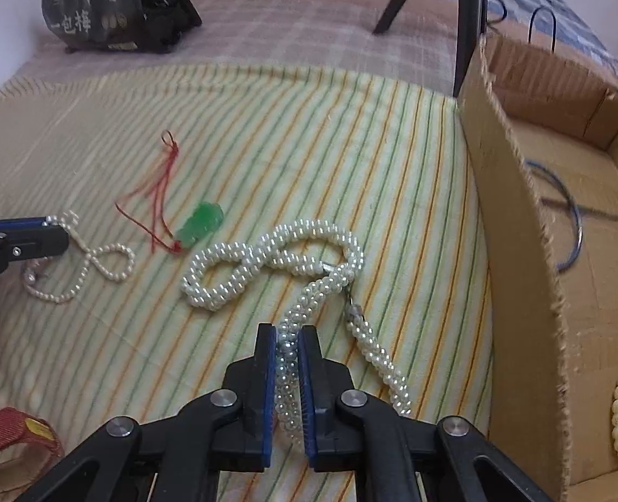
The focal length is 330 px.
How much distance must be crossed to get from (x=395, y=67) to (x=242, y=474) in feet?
0.955

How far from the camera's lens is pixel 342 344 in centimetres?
13.9

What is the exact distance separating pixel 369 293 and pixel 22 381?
199 millimetres

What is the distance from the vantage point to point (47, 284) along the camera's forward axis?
0.154 m

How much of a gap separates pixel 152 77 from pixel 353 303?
9.86 inches

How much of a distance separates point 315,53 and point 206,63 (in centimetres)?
9.5

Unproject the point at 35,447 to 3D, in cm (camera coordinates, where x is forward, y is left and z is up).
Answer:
(10.7, 14.1, -10.6)

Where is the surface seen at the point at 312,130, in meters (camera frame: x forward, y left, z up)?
(0.198, -0.003, 0.075)

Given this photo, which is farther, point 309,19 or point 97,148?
point 309,19

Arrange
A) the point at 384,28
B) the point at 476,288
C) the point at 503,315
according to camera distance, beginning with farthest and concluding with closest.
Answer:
the point at 384,28
the point at 476,288
the point at 503,315

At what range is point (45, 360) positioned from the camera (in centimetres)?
13.3

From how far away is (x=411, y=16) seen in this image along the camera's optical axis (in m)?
0.295

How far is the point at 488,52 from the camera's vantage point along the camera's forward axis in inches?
6.47

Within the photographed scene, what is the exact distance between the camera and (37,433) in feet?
0.318

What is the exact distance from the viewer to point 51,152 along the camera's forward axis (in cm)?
20.5

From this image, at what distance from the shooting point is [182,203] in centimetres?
17.6

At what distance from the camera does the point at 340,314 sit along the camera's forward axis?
145 mm

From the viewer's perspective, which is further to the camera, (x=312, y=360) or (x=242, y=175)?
(x=242, y=175)

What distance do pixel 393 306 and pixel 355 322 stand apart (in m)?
0.020

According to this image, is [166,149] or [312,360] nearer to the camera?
[312,360]

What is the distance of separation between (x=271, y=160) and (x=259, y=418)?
0.150m

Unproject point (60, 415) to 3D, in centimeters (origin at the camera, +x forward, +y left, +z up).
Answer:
(12.0, 12.6, -8.7)

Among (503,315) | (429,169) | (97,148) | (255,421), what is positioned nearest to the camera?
(255,421)
